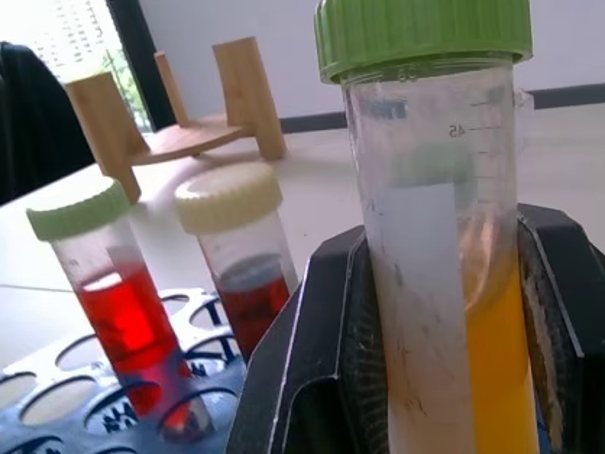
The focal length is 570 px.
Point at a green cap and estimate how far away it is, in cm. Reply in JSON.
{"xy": [429, 12], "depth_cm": 7.2}
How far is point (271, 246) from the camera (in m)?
0.189
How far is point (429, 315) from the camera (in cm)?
8.2
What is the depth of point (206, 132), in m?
0.667
